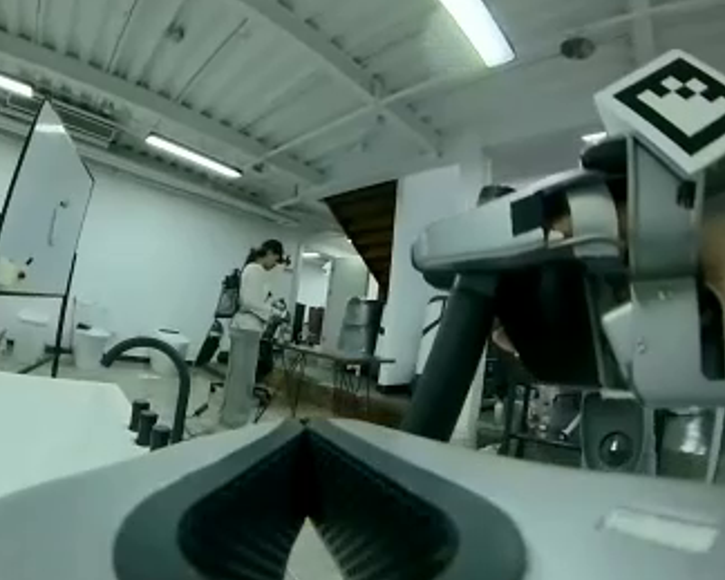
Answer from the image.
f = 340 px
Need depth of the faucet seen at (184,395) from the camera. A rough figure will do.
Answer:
About 67 centimeters.
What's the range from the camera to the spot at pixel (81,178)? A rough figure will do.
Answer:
The depth is 169 centimeters.
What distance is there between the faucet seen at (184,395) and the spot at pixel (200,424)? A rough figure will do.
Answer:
Looks like 224 centimeters.
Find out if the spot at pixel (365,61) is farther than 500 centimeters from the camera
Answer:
No
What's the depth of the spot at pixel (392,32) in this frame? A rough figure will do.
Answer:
Maybe 202 centimeters.
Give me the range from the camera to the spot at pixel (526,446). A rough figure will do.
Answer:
It's 260 centimeters away.
